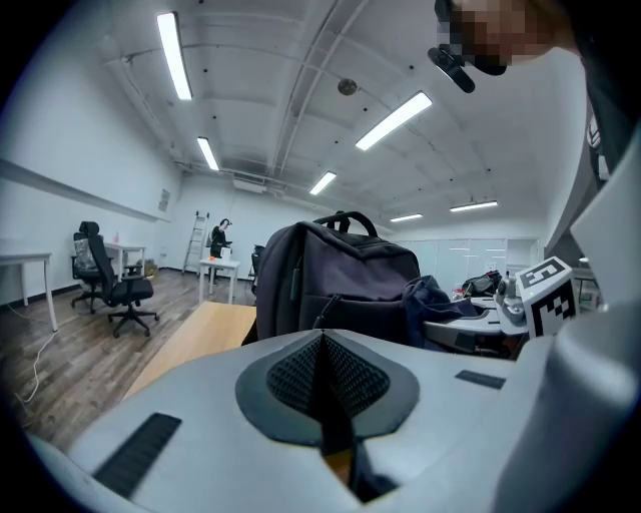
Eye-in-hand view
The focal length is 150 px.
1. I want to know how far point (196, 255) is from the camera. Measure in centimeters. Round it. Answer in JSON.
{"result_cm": 362}
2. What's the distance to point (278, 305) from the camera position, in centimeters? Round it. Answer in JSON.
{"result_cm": 15}
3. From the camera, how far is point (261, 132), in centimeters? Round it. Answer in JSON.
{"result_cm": 252}
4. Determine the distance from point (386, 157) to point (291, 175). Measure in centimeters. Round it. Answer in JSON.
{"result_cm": 273}
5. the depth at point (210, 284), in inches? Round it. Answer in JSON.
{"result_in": 105}
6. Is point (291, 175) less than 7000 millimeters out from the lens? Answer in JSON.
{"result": true}
